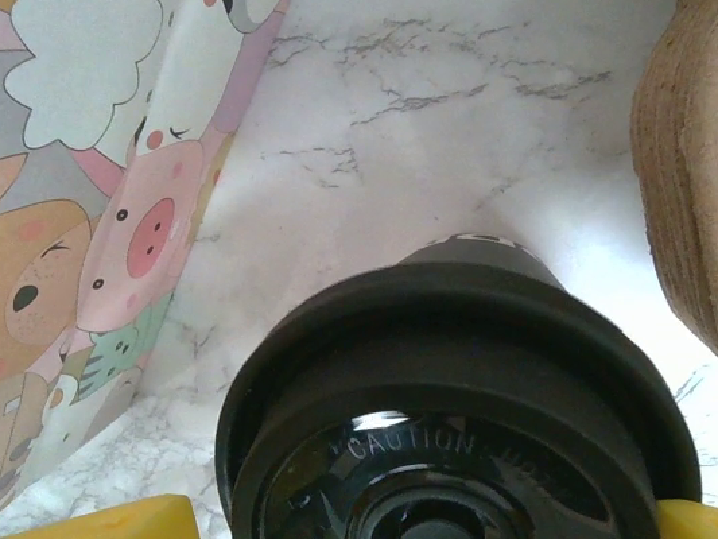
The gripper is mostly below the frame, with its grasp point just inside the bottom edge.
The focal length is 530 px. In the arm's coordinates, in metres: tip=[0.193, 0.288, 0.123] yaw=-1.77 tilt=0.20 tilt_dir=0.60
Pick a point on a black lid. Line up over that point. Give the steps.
Black lid: at (453, 491)
Where the gripper would land: (421, 521)
Error right in the picture ≈ 0.006 m
Error up in the picture ≈ 0.016 m
Picture right, in the arm's axes = (cos(yaw), sin(yaw)) = (cos(-1.77), sin(-1.77)) = (-0.198, -0.980)
Picture up, in the arm's axes = (-sin(yaw), cos(yaw)) = (0.980, -0.198)
Move = error right × picture right + error up × picture up = 0.006 × (-0.198, -0.980) + 0.016 × (0.980, -0.198) = (0.014, -0.009) m
New position = tip + move = (0.193, 0.288) + (0.014, -0.009) = (0.207, 0.279) m
Length of the move = √(0.014² + (-0.009)²) = 0.017 m
Lined up to begin with (within 0.02 m)? 0.017 < 0.02, so yes
